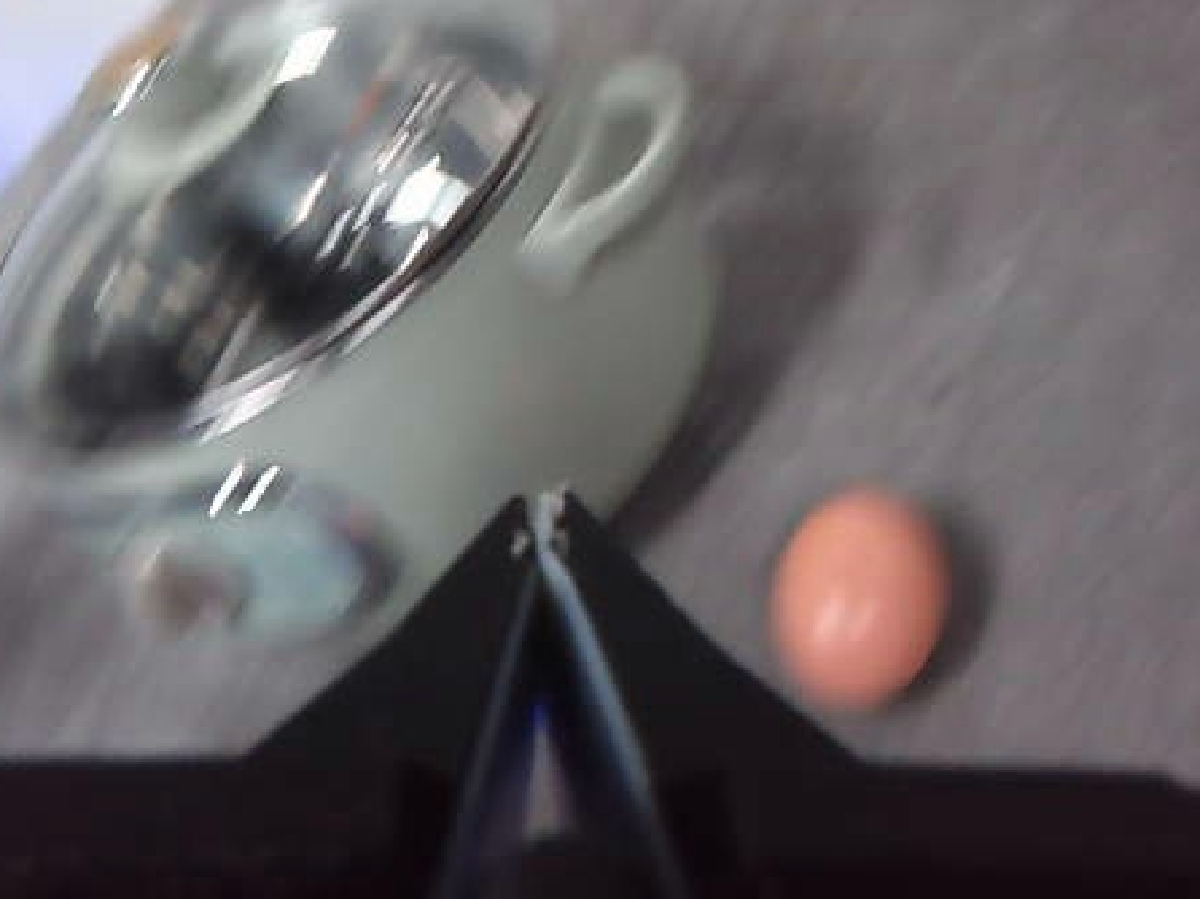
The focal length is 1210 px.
range to the pot at pixel column 472, row 337: 0.336 m
the egg at pixel column 865, row 593 width across: 0.048 m
